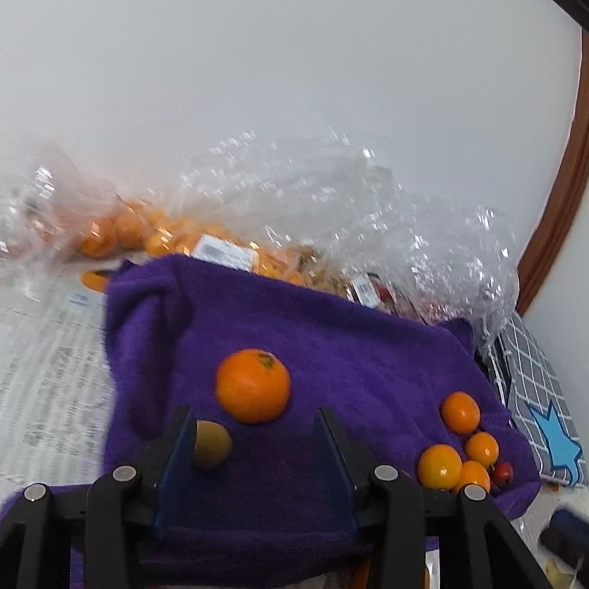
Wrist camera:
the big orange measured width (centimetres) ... 4.3
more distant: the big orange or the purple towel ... purple towel
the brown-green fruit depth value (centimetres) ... 14.1
